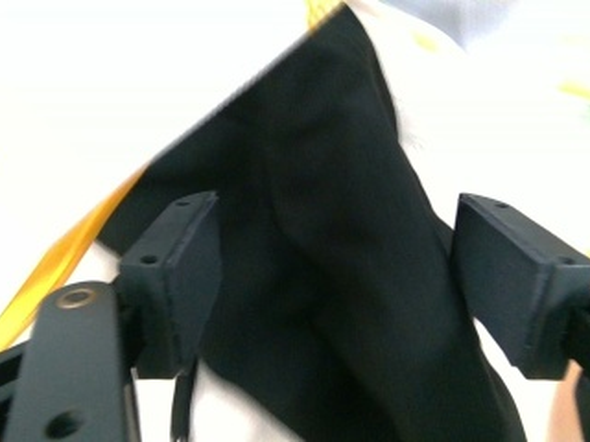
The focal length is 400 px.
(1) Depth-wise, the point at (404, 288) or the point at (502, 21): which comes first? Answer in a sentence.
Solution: In this photo, of the point at (404, 288) and the point at (502, 21), the one closer to the camera is the point at (404, 288).
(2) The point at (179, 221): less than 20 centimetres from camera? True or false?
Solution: true
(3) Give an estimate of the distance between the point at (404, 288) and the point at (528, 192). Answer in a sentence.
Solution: The point at (404, 288) and the point at (528, 192) sit about 11.5 centimetres from each other.
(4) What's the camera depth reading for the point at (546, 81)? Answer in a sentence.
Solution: The depth at the point at (546, 81) is 21.5 centimetres.
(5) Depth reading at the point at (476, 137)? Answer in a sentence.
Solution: From the lens, the point at (476, 137) is about 19.5 centimetres away.
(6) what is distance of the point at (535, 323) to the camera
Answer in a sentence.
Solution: As far as I can tell, the point at (535, 323) is 7.2 centimetres from the camera.
